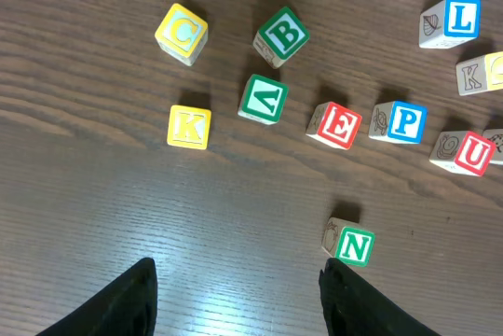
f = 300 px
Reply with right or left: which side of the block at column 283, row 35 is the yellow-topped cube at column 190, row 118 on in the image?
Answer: left
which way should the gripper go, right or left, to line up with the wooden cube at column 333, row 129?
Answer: right
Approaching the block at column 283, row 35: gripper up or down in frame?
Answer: up
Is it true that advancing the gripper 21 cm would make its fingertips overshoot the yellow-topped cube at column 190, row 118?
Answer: yes
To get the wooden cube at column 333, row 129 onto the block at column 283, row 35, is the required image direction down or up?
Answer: up
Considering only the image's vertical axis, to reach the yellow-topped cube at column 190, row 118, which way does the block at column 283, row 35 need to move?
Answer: down
